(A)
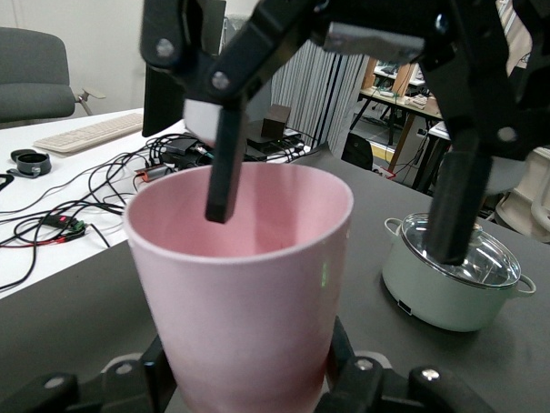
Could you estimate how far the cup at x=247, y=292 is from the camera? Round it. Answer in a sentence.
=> The depth is 8 cm.
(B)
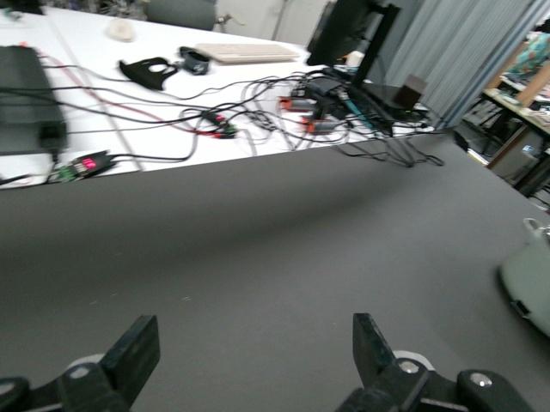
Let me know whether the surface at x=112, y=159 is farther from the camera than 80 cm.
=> No.
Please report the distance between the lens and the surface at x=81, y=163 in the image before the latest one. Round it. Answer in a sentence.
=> It's about 101 cm away.
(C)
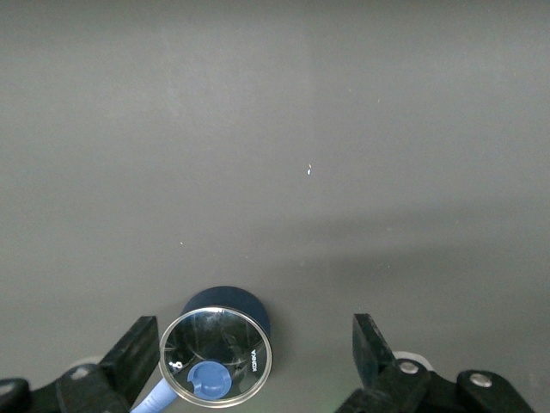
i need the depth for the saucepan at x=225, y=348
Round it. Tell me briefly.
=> Estimated at 51 cm.
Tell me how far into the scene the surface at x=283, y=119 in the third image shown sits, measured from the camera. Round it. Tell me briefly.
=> Roughly 51 cm from the viewpoint.
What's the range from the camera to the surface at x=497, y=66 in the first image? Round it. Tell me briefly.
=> Around 12 cm.
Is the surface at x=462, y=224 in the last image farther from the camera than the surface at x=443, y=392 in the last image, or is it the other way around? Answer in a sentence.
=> It would be the surface at x=462, y=224 in the last image.
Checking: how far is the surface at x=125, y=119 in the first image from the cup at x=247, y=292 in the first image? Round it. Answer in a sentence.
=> It's about 139 cm.
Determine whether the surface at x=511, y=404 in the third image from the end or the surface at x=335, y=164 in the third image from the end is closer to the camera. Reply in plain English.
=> The surface at x=511, y=404 in the third image from the end.
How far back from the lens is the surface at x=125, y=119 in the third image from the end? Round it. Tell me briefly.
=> Somewhere near 131 cm.
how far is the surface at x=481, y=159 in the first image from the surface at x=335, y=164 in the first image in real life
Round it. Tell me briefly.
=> Approximately 123 cm.
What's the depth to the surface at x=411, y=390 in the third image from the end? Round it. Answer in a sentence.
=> The surface at x=411, y=390 in the third image from the end sits about 11 cm away.
